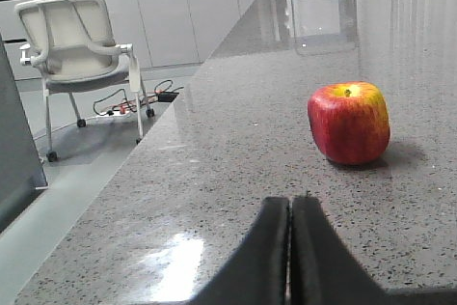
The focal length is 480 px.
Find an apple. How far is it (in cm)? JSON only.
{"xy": [350, 123], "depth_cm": 38.7}
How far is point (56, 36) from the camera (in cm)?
249.9
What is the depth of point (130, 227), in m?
0.366
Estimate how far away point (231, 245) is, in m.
0.327
